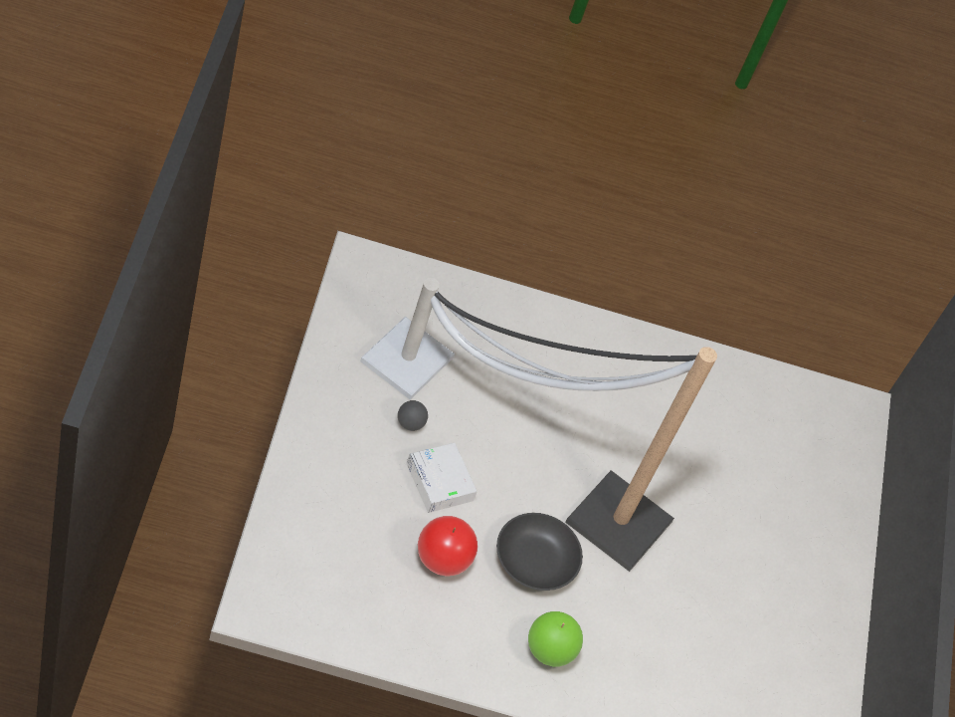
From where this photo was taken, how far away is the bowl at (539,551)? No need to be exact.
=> 9 ft
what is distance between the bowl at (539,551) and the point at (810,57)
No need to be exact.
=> 7 ft
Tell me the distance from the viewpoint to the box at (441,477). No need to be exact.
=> 9 ft
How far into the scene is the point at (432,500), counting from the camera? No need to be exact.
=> 9 ft
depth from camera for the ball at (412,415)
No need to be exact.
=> 9 ft
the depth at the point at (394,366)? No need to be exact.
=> 10 ft
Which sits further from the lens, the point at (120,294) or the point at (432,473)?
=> the point at (432,473)
